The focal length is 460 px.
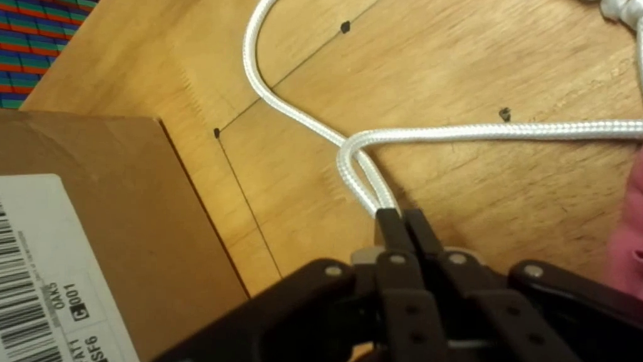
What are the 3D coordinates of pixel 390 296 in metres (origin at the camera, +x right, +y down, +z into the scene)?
(0.015, 0.026, 0.102)

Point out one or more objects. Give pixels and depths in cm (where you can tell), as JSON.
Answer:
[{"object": "long honey-coloured wooden plank table", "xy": [542, 67], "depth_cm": 18.0}, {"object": "thin white looped braided cord", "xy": [479, 132]}, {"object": "brown cardboard box", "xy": [115, 161], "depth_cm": 24.7}]

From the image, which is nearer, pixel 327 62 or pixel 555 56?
pixel 555 56

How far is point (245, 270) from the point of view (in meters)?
0.27

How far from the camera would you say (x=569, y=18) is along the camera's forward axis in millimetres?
174

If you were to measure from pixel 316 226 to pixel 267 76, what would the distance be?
0.280 ft

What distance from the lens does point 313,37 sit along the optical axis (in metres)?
0.23

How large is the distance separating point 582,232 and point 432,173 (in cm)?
6.3

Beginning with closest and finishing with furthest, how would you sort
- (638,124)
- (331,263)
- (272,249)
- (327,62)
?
(331,263), (638,124), (327,62), (272,249)

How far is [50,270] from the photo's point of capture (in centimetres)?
18.5

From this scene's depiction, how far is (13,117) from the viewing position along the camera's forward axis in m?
0.22

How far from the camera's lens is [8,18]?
721 mm

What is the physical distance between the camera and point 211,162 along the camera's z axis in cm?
27.5

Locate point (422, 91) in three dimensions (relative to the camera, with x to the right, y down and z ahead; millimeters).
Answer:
(45, -40, 206)

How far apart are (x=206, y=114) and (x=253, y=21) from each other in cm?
6.3

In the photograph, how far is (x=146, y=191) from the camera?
25.0 centimetres

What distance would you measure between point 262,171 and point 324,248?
5.6 cm

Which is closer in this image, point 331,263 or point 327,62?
point 331,263
